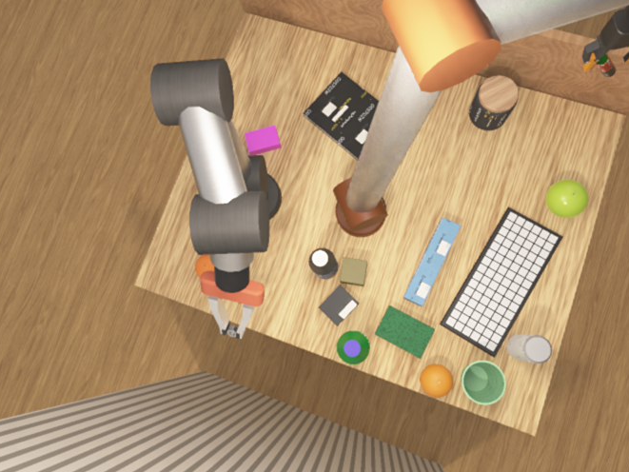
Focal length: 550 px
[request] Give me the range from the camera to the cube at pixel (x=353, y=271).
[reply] 46.5in
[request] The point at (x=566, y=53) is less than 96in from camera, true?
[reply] Yes
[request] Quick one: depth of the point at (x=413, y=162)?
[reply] 49.7in
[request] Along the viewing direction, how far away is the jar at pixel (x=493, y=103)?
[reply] 45.2in
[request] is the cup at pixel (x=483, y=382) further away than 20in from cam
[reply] Yes
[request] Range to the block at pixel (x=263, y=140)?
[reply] 50.3in
